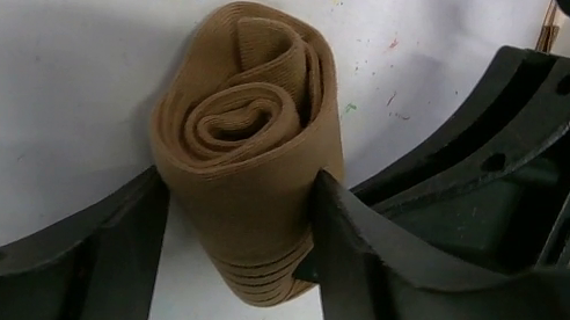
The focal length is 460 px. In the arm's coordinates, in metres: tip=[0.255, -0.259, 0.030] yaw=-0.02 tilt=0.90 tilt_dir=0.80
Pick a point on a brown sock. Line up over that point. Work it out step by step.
Brown sock: at (243, 125)
Spot straight below the gripper: (238, 177)
Offset right in the picture ~ -0.002 m
Offset up in the picture ~ 0.019 m
Picture right, in the arm's axes = (cos(yaw), sin(yaw)) = (cos(-0.02), sin(-0.02)) = (1.000, -0.020)
Picture up, in the arm's axes = (-sin(yaw), cos(yaw)) = (0.020, 1.000)
Move = offset right * picture right + offset up * picture up = -0.002 * (1.000, -0.020) + 0.019 * (0.020, 1.000) = (-0.002, 0.019) m
Target = tip + move = (0.255, -0.259) + (-0.002, 0.019) = (0.253, -0.240) m
Distance to move = sqrt((-0.002)**2 + 0.019**2) = 0.019 m
Already lined up (within 0.02 m)? 0.019 < 0.02, so yes
